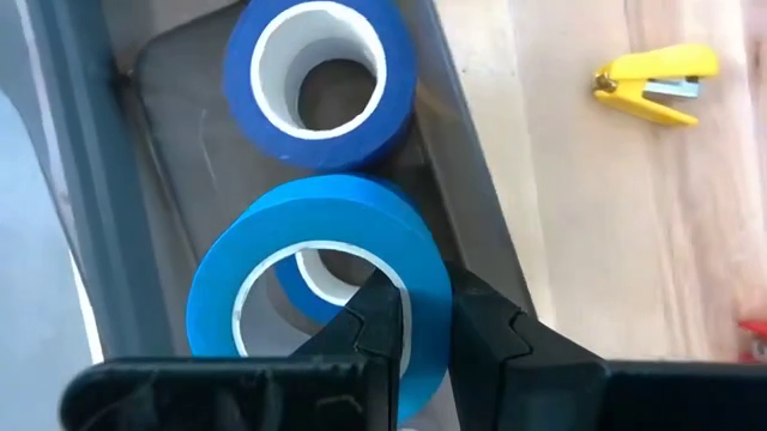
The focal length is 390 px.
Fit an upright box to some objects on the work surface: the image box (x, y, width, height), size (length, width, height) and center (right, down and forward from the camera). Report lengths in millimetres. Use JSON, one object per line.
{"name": "yellow stapler", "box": [593, 44, 126, 82], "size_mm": [39, 28, 17], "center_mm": [107, -51, 154]}

